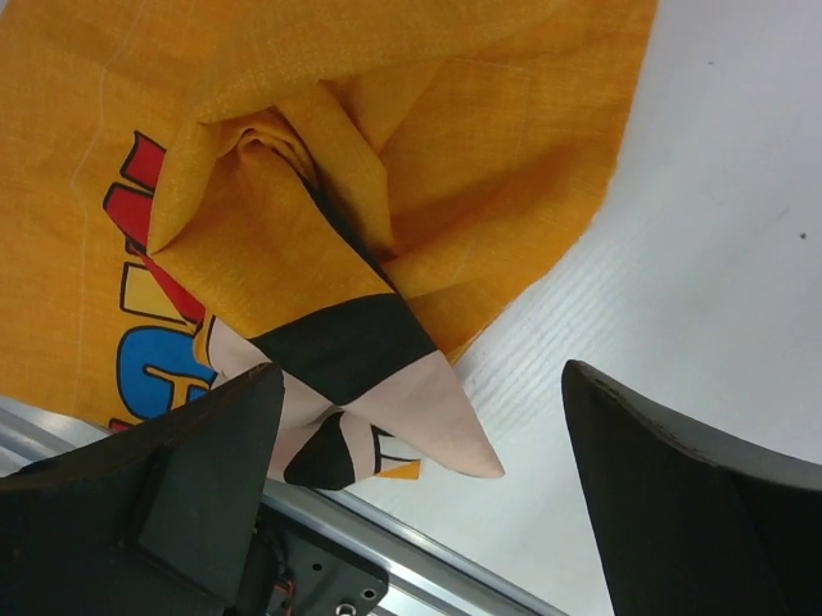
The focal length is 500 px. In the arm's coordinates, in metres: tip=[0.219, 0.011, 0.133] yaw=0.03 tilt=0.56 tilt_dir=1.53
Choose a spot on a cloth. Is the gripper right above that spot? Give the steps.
Cloth: at (317, 189)
Going straight down, the gripper lands at: (415, 289)
Offset right in the picture ≈ -0.041 m
Offset up in the picture ≈ 0.047 m
Picture right, in the arm's axes = (cos(yaw), sin(yaw)) = (cos(0.03), sin(0.03)) = (1.000, 0.030)
Picture up, in the arm's axes = (-sin(yaw), cos(yaw)) = (-0.030, 1.000)
Move = offset right × picture right + offset up × picture up = -0.041 × (1.000, 0.030) + 0.047 × (-0.030, 1.000) = (-0.042, 0.046) m
New position = tip + move = (0.219, 0.011) + (-0.042, 0.046) = (0.177, 0.057) m
Length of the move = √((-0.042)² + 0.046²) = 0.062 m
Lined up (within 0.02 m)? 0.062 ≥ 0.02, so no
